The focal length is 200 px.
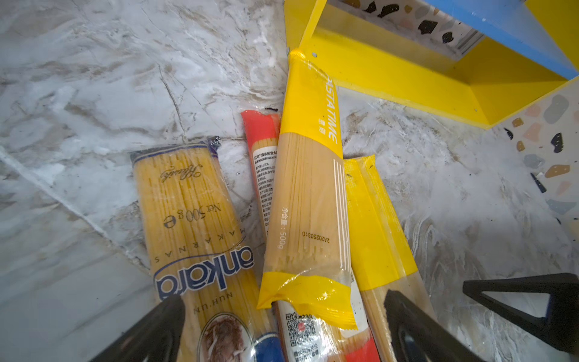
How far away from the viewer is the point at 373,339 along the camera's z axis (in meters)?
0.19

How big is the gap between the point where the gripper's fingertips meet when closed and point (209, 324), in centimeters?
8.4

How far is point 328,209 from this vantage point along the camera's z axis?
188 mm

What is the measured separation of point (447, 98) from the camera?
45.0 cm

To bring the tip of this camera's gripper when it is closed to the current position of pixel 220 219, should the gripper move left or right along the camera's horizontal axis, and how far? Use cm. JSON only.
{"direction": "left", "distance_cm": 5.5}

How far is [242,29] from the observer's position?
1.038 ft

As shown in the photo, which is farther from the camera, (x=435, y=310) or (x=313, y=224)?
(x=435, y=310)

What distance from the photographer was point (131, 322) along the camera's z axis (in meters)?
0.15

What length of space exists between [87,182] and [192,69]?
0.545ft

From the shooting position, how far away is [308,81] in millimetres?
264

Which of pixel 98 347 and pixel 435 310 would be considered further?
pixel 435 310

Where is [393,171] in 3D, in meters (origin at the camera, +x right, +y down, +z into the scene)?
(0.169, -0.029, 0.319)

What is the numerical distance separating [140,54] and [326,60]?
0.27 meters

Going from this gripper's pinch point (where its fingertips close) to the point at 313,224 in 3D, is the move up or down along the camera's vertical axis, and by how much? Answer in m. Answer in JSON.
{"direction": "up", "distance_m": 0.024}

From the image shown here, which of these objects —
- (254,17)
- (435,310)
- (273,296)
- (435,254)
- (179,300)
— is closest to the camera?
(179,300)

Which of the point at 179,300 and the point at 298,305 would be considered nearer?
the point at 179,300

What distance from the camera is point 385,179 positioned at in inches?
12.08

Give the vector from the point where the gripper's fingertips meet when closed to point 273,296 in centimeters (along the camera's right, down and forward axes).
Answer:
(-0.7, 1.6, 4.4)

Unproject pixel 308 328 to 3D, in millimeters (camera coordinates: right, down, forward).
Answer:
(18, 107, 170)

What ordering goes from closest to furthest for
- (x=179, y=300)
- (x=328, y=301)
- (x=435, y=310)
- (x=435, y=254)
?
(x=179, y=300)
(x=328, y=301)
(x=435, y=310)
(x=435, y=254)

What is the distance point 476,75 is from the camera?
50.5cm

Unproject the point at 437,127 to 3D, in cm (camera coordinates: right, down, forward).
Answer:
(30.8, -12.0, 41.4)

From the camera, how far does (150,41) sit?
0.819 feet

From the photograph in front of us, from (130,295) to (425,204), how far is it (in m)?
0.38

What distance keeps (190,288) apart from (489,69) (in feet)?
2.37

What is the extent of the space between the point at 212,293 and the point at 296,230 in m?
0.08

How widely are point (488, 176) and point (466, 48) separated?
0.45 metres
